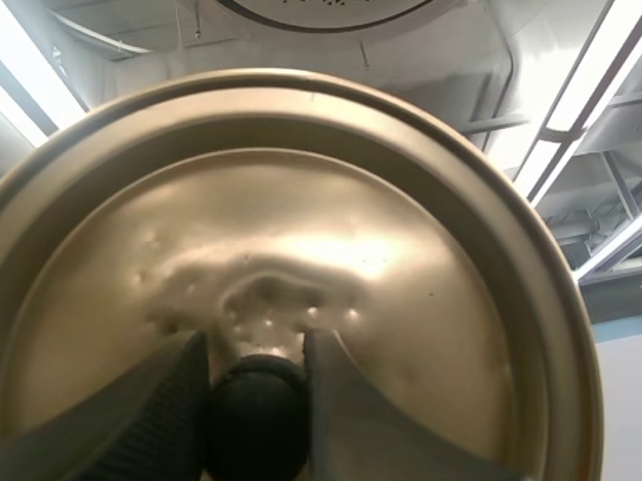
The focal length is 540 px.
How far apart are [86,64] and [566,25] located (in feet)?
6.261

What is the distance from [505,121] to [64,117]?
5.753ft

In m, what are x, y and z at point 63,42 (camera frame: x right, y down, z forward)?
(-1.019, -0.784, 2.074)

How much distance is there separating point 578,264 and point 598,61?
3.135 metres

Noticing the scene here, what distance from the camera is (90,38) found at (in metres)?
2.191

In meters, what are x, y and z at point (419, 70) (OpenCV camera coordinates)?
(0.373, -0.649, 2.025)

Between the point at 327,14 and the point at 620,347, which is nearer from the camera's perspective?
the point at 620,347

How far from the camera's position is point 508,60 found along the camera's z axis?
2.044m

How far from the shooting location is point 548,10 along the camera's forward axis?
82.37 inches

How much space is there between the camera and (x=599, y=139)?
2.615 meters

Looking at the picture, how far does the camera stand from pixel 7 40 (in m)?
1.407

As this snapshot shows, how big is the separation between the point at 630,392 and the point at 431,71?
1.665 m

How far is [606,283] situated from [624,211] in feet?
3.684

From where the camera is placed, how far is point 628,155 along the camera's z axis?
3.724 meters

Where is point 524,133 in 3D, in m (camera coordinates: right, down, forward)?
(0.942, -0.495, 2.477)

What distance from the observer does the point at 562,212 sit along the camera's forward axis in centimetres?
431.6

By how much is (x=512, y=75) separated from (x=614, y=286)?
386.2 centimetres

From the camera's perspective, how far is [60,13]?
2.162m

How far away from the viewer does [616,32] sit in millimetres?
1689
